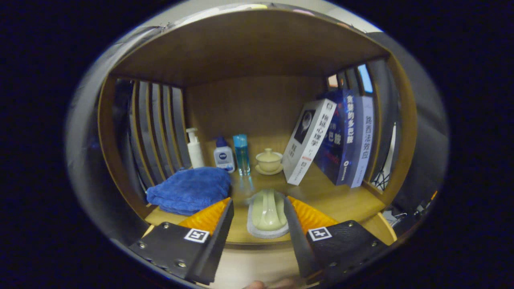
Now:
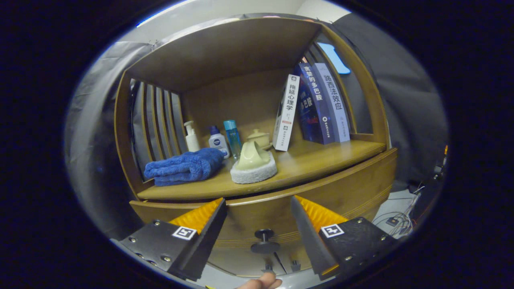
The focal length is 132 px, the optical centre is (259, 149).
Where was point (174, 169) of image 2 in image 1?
[182, 209]
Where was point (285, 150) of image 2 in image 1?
[296, 184]
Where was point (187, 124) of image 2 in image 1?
[189, 131]
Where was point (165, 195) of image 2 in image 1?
hidden
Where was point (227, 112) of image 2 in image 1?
[237, 118]
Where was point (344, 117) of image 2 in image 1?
[365, 165]
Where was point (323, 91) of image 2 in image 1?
[357, 132]
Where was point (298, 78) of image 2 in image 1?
[334, 106]
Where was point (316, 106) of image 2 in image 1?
[343, 148]
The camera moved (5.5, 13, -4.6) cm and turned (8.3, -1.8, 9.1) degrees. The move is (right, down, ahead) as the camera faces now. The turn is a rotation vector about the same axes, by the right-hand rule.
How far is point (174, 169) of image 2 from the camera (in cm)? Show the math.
Same point in image 1: (182, 209)
Lens distortion: too large to triangulate
Depth by eye: about 21.8 cm
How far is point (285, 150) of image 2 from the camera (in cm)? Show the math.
Same point in image 1: (296, 184)
Lens distortion: too large to triangulate
Depth by eye: about 34.8 cm
